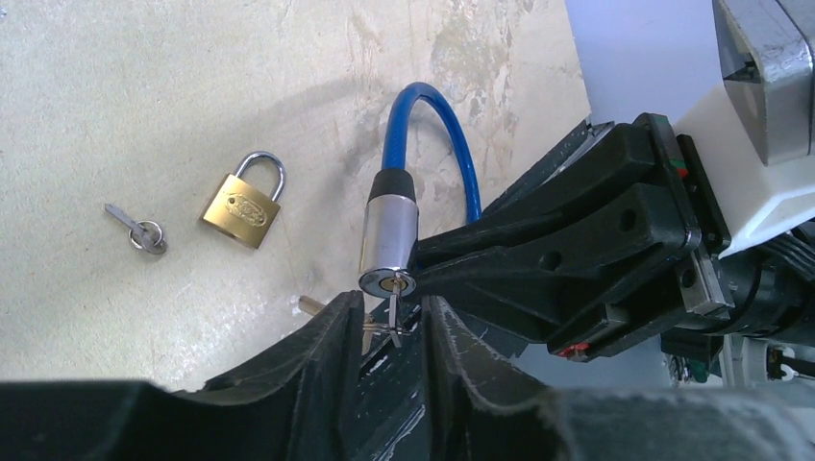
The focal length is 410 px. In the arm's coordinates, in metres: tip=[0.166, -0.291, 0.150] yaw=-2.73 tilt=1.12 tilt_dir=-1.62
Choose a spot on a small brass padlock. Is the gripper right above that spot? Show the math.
Small brass padlock: at (241, 211)
Where the gripper would land: (240, 289)
Gap right in the picture ~ -0.007 m
Gap up in the picture ~ 0.046 m
Picture right, in the arm's axes = (cos(yaw), sin(yaw)) = (cos(-2.73), sin(-2.73)) = (-0.916, -0.400)
Picture up, in the arm's axes = (-sin(yaw), cos(yaw)) = (0.400, -0.916)
Move = gap right * picture right + gap up * picture up = -0.007 * (-0.916, -0.400) + 0.046 * (0.400, -0.916) = (0.025, -0.039) m
New position = tip + move = (0.166, -0.291) + (0.025, -0.039) = (0.191, -0.330) m
Distance to move = sqrt(0.025**2 + (-0.039)**2) = 0.046 m
Lined up (within 0.02 m)? 0.046 >= 0.02, so no
